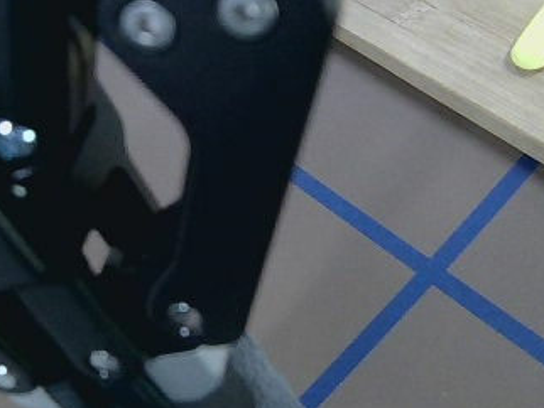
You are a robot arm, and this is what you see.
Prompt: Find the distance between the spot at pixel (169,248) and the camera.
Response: 11.0 cm

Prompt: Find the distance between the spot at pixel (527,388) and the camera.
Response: 36.4 cm

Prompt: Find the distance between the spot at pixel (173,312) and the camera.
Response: 11.6 cm

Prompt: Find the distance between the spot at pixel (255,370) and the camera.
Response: 16.2 cm

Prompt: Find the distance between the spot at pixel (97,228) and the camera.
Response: 13.1 cm

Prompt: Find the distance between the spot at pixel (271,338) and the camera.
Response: 40.5 cm

